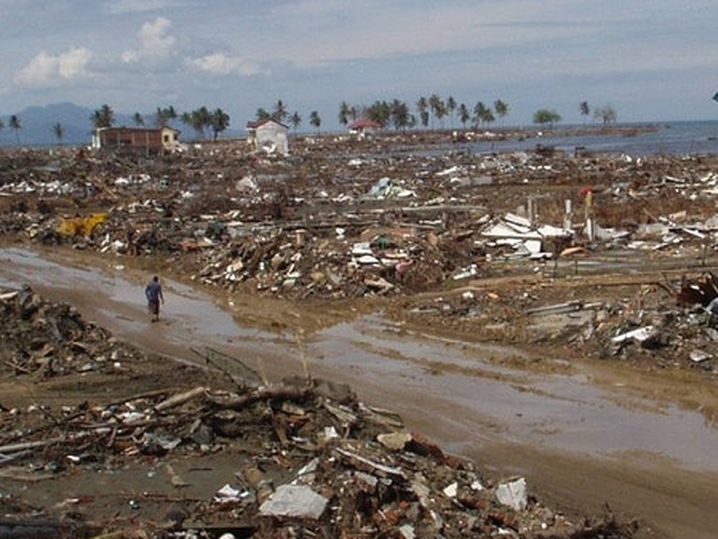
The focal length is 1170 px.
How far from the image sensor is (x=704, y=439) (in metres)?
18.1

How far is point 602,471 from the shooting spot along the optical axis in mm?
16558

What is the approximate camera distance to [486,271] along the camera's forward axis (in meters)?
34.4

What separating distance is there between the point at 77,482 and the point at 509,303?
54.1 ft

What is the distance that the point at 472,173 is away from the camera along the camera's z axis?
239 ft

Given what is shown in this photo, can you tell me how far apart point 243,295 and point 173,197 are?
28.8 m

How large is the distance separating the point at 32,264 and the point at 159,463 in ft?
97.5

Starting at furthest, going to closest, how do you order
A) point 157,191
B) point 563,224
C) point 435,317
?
point 157,191 > point 563,224 > point 435,317

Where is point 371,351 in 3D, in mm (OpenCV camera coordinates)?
(297, 1821, 26213)

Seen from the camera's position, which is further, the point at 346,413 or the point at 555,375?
the point at 555,375

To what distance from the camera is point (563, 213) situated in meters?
47.6

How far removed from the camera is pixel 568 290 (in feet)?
99.5

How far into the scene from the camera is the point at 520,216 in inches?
1634

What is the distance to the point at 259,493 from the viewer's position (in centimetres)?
1389

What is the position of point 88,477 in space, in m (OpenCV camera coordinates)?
(-3.38, 2.61, 15.07)

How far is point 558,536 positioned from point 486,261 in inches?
901

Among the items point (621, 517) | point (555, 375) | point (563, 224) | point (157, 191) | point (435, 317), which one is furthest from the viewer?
point (157, 191)

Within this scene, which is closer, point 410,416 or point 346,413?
point 346,413

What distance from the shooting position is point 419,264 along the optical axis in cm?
3438

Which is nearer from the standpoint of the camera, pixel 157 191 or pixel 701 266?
pixel 701 266

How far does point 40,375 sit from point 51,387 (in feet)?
3.88

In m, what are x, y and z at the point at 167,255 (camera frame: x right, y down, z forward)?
(-7.01, -0.54, 43.52)

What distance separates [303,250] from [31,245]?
18.5 m
